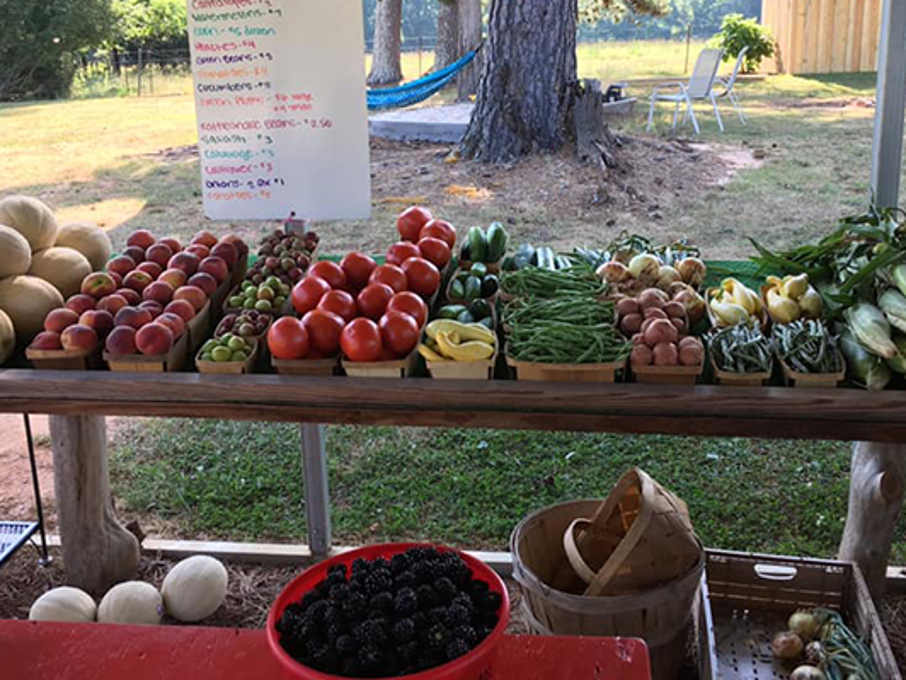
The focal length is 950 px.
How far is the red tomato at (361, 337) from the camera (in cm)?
259.2
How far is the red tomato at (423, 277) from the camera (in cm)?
303.1
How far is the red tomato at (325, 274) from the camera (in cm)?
296.5
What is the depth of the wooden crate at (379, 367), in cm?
259.2
